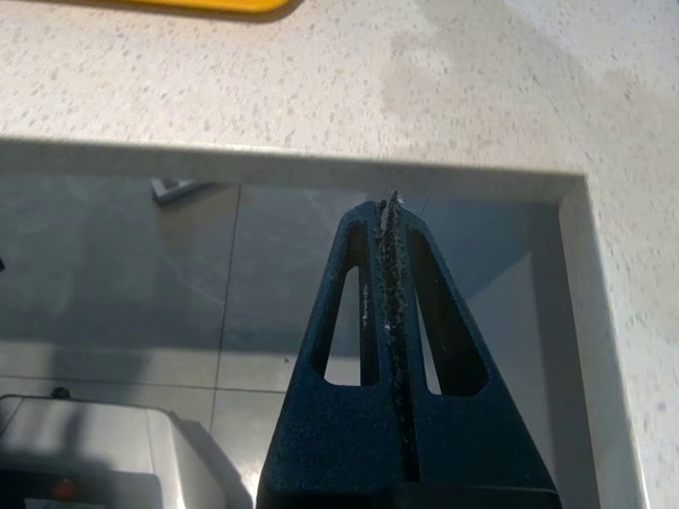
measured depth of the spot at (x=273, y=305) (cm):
115.8
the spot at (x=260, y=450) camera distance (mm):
1037
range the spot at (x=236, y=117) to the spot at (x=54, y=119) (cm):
10.4
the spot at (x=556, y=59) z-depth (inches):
14.1
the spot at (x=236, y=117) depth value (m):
0.319
